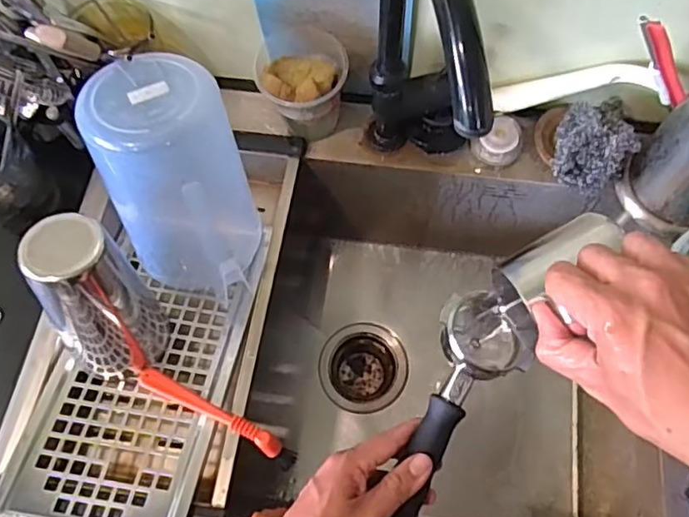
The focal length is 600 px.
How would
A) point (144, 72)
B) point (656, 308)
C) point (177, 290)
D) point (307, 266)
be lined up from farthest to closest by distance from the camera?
point (307, 266), point (177, 290), point (144, 72), point (656, 308)

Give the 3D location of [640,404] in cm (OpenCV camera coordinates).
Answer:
(14.9, 7.3, 29.7)

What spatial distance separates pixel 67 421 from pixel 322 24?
0.424 metres

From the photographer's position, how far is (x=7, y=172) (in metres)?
0.561

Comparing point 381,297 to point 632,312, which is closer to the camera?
point 632,312

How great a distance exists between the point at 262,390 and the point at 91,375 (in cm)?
23.5

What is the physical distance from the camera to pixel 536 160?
61.9cm

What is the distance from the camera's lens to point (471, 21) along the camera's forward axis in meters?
0.299

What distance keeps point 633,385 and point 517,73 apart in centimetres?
38.8

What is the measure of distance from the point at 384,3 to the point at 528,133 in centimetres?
24.9

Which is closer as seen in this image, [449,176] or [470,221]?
[449,176]

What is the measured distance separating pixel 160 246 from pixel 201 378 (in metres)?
0.130

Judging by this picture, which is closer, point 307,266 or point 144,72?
point 144,72

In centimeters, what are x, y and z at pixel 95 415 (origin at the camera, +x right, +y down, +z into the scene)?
(-22.0, 13.8, 55.8)

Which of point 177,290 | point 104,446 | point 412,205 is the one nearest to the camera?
point 104,446

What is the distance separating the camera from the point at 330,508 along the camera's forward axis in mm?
410

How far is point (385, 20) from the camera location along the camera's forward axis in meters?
0.468

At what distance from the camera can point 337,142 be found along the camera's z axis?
643 mm

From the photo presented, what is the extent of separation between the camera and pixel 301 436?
2.413 feet

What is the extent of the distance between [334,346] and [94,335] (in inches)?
12.12

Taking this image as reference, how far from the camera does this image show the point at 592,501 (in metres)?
0.658

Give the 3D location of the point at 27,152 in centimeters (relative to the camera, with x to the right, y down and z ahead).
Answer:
(-29.4, -9.9, 57.4)

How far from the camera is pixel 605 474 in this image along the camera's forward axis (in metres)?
0.627
